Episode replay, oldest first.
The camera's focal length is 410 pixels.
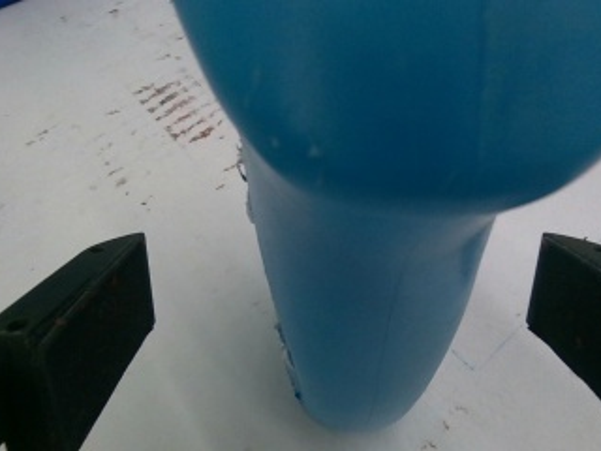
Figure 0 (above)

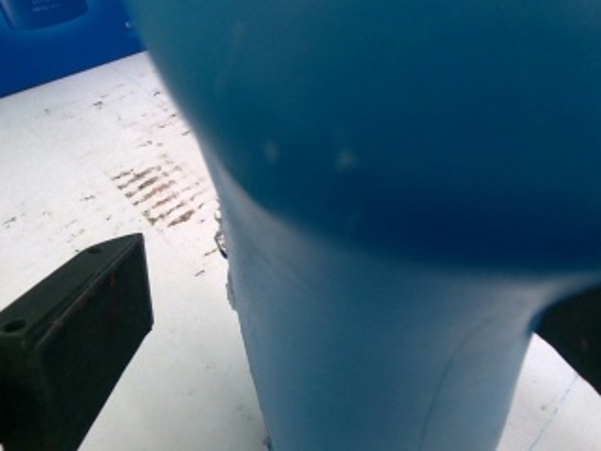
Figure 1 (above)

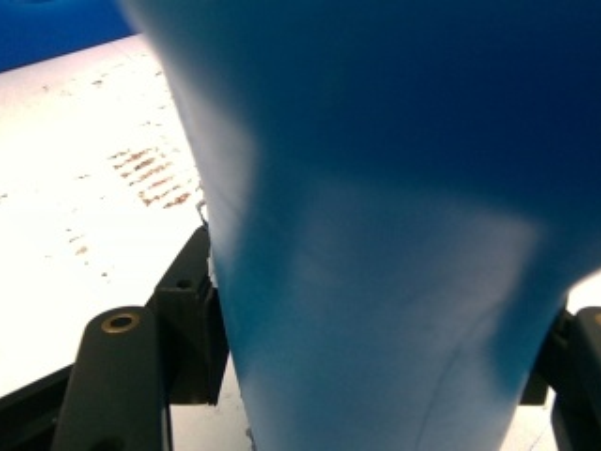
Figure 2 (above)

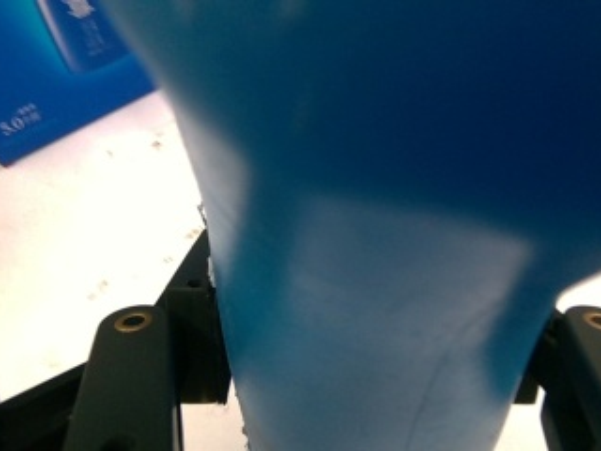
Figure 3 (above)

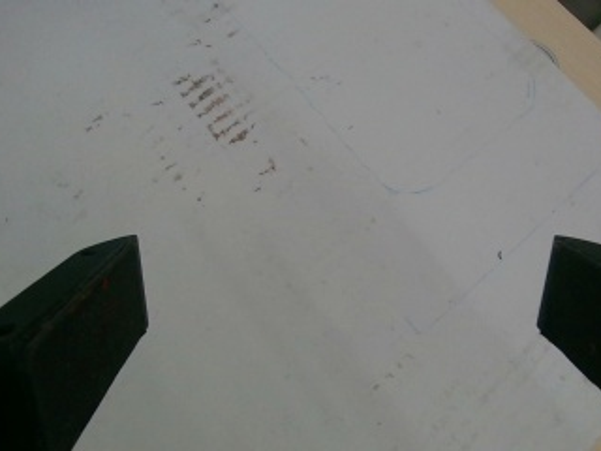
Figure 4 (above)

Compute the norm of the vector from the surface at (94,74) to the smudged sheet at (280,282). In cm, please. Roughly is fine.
22
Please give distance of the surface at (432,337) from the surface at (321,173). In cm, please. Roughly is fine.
14
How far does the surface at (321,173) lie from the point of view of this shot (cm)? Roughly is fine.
30
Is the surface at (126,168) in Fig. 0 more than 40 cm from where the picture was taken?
no
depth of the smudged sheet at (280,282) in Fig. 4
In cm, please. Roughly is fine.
28
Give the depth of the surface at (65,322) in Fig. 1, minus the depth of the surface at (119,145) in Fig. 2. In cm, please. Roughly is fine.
-21
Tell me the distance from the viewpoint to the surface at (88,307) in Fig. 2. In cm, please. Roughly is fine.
18
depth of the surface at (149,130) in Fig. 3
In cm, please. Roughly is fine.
38
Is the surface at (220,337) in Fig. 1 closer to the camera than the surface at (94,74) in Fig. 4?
yes
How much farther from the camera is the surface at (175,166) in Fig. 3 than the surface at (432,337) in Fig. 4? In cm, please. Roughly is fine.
7
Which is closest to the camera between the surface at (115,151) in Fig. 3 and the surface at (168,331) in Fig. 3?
surface at (168,331) in Fig. 3
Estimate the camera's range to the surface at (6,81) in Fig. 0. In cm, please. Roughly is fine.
29
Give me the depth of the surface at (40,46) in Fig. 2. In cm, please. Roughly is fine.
37
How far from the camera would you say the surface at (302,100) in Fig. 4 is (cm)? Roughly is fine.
32
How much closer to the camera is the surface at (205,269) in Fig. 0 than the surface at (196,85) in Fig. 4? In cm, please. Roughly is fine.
12
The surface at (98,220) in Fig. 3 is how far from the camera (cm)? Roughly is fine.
31
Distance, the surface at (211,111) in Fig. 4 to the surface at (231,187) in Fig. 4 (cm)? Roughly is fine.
6
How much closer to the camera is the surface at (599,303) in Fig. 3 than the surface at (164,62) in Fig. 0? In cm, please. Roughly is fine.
6
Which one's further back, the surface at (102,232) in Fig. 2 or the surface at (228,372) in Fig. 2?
surface at (102,232) in Fig. 2
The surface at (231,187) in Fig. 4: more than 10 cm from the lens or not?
yes
